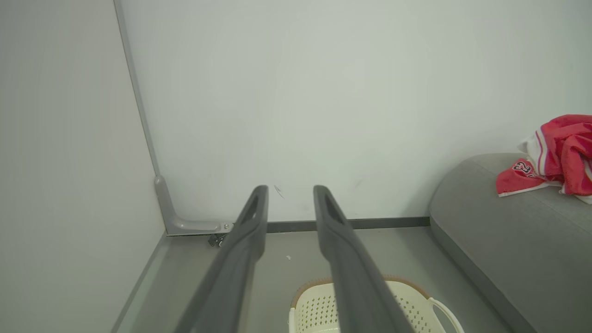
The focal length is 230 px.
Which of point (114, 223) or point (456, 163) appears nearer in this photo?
point (114, 223)

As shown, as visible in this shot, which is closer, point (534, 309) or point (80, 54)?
point (80, 54)

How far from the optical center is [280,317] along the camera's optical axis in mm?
526

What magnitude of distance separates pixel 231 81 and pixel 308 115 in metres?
0.21

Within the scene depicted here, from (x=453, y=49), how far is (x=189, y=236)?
92.8 cm

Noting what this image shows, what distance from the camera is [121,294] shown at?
0.45 meters

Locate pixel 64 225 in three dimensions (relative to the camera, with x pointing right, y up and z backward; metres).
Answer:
(-0.355, -0.098, -0.324)

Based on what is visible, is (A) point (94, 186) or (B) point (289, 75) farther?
(B) point (289, 75)

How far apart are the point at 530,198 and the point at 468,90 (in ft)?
1.02

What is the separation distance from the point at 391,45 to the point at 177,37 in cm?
48.8

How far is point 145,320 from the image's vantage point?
1.655 ft

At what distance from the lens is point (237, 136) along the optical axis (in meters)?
0.60

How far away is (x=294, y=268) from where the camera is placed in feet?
2.13

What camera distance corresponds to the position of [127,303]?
1.546ft

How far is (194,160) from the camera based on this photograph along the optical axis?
61.7 centimetres

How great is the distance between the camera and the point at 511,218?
49.2 centimetres

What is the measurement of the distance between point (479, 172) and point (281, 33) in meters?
0.62

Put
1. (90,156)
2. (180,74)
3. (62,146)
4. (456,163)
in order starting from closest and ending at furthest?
1. (62,146)
2. (90,156)
3. (180,74)
4. (456,163)

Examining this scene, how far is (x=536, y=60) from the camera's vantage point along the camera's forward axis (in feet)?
1.91

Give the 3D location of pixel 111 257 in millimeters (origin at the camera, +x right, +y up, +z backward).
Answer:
(-364, -190, -428)

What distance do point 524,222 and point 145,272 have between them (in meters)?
0.88

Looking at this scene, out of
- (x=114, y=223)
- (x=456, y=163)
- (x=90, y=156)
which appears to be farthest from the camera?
(x=456, y=163)

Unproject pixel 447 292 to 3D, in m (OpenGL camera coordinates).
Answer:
(0.414, -0.363, -0.602)
